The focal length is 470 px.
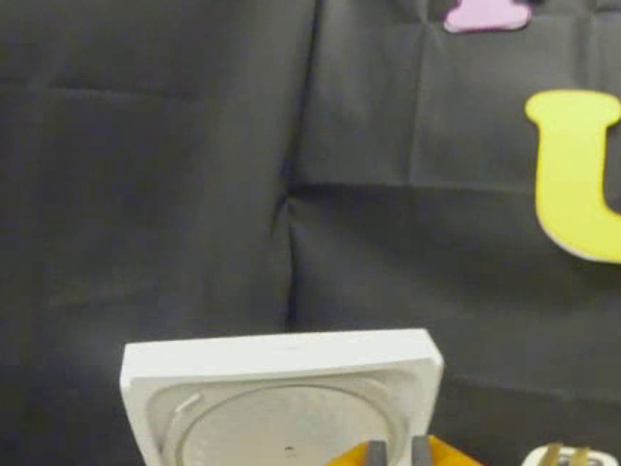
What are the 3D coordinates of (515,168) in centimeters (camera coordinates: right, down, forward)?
(36.3, -13.3, 75.4)

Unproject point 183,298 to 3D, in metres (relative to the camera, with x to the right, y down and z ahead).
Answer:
(-0.249, 0.140, 0.855)

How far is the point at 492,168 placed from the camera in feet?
2.56

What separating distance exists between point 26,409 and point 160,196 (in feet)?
1.66

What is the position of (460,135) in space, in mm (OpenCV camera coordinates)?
(279, -211, 815)

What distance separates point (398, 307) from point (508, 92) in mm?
522

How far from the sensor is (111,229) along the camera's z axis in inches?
29.64

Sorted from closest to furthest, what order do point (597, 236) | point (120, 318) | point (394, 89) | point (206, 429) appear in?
point (206, 429), point (597, 236), point (120, 318), point (394, 89)

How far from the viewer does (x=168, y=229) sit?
82.9cm

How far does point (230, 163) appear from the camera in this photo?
90.9 centimetres

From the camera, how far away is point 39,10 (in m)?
0.60

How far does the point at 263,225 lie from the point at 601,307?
2.267 ft

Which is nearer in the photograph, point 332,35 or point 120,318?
point 120,318

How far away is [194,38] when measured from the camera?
0.82 meters

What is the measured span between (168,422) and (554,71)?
2.776 ft

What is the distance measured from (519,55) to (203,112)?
0.62m

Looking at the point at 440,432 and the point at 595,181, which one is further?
the point at 440,432

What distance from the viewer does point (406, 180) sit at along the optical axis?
0.88m

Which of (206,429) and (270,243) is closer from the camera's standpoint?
(206,429)

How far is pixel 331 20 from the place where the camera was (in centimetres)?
98.7

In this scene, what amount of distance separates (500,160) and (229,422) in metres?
0.68

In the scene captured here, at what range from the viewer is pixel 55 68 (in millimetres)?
644

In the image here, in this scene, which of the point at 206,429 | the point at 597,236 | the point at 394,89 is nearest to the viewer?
the point at 206,429
